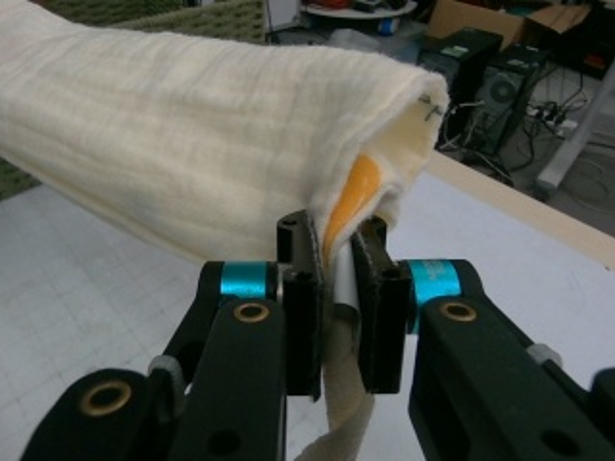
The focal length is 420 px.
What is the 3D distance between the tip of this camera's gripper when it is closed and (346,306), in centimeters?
2.8

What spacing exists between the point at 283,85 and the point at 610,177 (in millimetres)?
1889

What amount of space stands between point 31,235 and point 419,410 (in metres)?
0.354

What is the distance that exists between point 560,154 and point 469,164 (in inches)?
12.73

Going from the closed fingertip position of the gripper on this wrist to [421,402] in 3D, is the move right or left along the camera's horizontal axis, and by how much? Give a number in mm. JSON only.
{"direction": "right", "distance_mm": 17}

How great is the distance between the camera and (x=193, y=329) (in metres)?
0.072

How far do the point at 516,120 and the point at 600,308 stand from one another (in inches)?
61.66

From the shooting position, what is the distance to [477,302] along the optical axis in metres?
0.073

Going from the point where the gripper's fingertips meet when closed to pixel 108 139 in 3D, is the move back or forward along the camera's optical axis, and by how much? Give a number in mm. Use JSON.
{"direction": "forward", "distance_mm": 31}

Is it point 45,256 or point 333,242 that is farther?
point 45,256

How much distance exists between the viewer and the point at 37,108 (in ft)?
0.532

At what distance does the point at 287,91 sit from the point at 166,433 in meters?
0.097

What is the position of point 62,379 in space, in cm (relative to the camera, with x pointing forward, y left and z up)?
(24.1, 14.7, -8.9)

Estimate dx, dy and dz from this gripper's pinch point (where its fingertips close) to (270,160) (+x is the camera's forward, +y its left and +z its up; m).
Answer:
(0.012, 0.014, 0.027)

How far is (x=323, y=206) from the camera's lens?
0.107m

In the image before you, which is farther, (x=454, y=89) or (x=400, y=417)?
(x=454, y=89)

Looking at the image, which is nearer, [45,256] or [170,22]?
[45,256]

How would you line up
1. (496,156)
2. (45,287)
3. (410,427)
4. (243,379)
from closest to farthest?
(243,379) < (410,427) < (45,287) < (496,156)

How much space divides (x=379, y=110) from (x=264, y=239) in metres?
0.054

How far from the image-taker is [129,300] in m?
0.287

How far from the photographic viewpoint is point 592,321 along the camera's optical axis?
11.95 inches

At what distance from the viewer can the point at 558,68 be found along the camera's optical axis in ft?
7.803

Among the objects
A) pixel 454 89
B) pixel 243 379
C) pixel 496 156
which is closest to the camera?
pixel 243 379

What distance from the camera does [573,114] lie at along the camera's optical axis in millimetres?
1909

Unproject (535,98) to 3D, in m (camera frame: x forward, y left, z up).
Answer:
(2.000, -1.058, 0.616)

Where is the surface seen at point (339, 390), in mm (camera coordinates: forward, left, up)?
(96, -7, -37)

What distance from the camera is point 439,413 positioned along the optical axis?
67 mm
